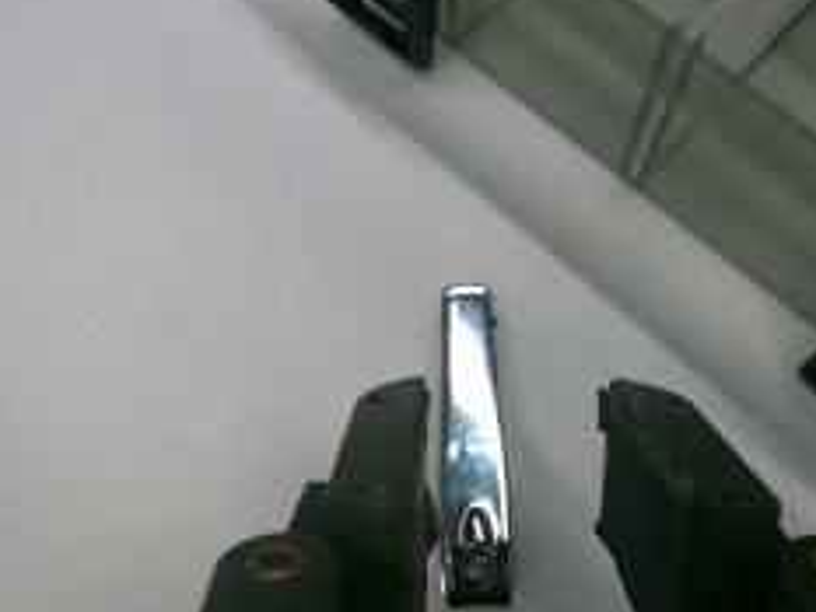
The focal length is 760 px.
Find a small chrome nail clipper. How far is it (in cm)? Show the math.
Position in the image: (471, 438)
Opposite edges: (458, 284), (479, 602)
Apparent span = sqrt((479 - 458)^2 + (602 - 284)^2) = 319 px
Real span: about 5.6 cm
Depth = focal length * real span / apparent span = 760 * 5.6 / 319 = 13.3 cm
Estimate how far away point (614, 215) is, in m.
0.15
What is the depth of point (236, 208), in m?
0.15
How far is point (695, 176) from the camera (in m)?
0.13
